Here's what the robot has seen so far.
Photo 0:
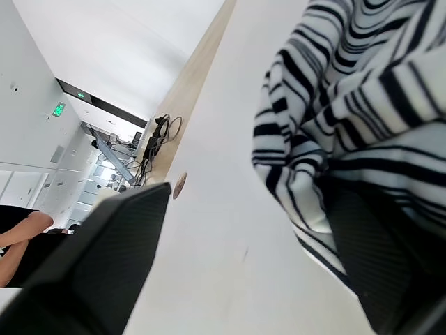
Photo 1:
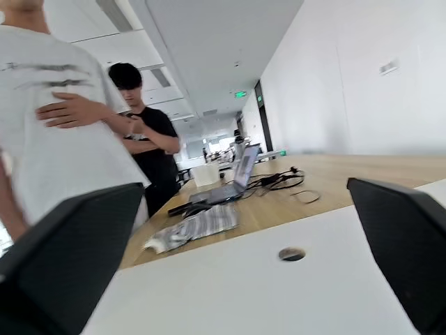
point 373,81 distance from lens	166.0 centimeters
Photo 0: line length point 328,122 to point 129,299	9.2 centimeters
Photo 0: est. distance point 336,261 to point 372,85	7.1 centimeters
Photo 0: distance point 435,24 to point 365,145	4.4 centimeters
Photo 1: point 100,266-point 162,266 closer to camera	point 100,266
